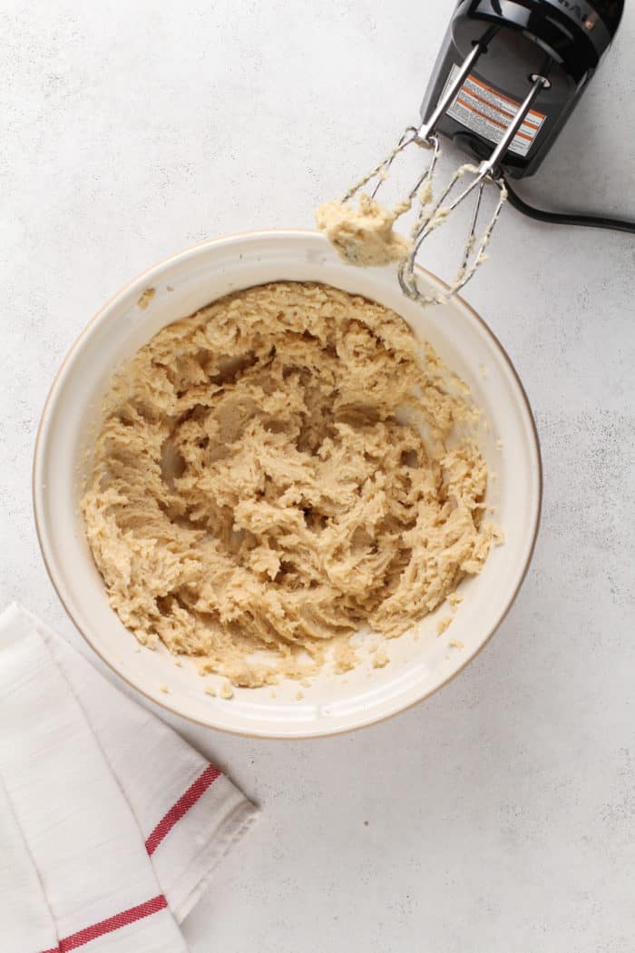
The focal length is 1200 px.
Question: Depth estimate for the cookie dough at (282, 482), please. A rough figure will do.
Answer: 72 cm

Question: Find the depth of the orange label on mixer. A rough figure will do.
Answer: 66 cm

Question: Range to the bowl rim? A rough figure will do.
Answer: 64 cm

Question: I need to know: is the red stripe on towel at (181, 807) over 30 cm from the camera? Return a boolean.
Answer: true

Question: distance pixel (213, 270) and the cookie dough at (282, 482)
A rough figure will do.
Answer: 14 cm

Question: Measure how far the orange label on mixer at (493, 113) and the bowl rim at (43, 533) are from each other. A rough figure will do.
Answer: 33 cm

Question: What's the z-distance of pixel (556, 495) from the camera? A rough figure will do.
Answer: 74 cm

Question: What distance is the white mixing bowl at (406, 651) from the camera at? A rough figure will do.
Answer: 68 cm

